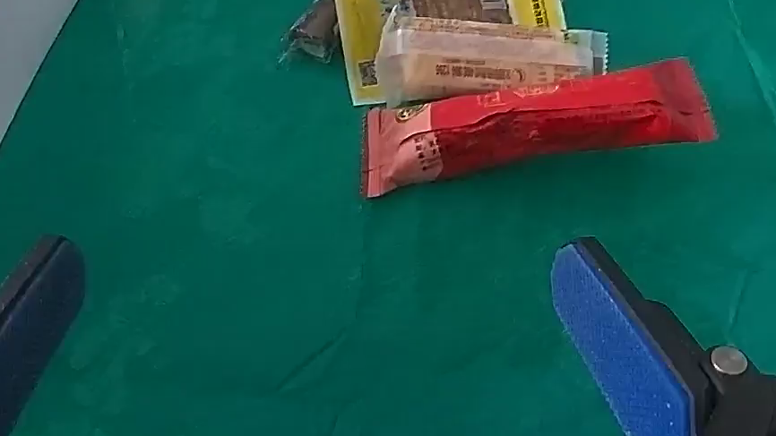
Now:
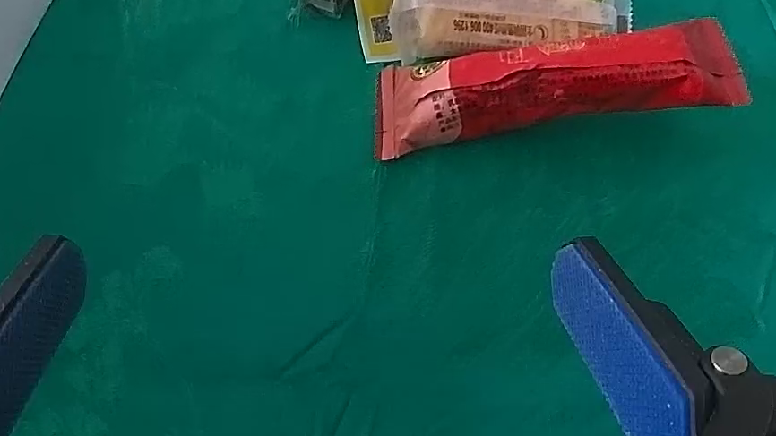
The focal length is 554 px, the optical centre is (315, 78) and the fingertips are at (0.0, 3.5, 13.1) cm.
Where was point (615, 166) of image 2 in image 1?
[589, 199]
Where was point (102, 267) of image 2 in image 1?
[106, 290]
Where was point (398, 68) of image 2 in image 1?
[383, 110]
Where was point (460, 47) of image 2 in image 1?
[441, 90]
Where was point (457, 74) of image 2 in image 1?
[438, 117]
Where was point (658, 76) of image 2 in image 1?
[627, 116]
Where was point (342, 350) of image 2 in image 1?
[333, 368]
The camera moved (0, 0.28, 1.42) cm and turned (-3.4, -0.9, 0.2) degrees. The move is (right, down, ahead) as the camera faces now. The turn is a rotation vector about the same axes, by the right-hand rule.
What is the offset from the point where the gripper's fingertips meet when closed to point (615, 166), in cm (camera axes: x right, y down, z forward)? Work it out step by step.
Same point in image 1: (589, 199)
Lens distortion: too large to triangulate
Depth by eye ≈ 17.7 cm
Right of the camera ≈ 10.8 cm
Down from the camera ≈ 3.2 cm
Offset = (right, down, depth) - fingertips = (10.8, 3.2, 17.7) - (0.0, 3.5, 13.1) = (10.8, -0.3, 4.6) cm
Between the fingers? no
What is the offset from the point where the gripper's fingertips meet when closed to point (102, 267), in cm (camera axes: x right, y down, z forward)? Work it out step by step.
Same point in image 1: (106, 290)
Lens distortion: too large to triangulate
Depth by eye ≈ 16.7 cm
Right of the camera ≈ -7.1 cm
Down from the camera ≈ 6.3 cm
Offset = (right, down, depth) - fingertips = (-7.1, 6.3, 16.7) - (0.0, 3.5, 13.1) = (-7.1, 2.8, 3.6) cm
Between the fingers? no
